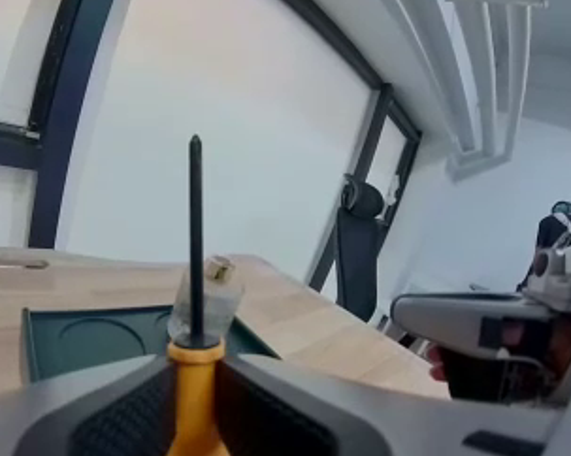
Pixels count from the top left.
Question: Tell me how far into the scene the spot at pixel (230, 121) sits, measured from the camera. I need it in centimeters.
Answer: Looks like 101.1 cm.

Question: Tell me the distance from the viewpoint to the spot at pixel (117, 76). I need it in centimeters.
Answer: It's 64.0 cm away.

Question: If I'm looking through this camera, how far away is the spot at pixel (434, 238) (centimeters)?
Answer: The spot at pixel (434, 238) sits about 251.4 cm away.

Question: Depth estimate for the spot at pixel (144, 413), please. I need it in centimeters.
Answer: Somewhere near 7.3 cm.

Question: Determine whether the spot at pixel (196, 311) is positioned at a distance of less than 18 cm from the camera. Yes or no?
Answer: yes

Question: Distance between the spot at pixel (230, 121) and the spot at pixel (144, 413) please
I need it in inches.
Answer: 41.5 in

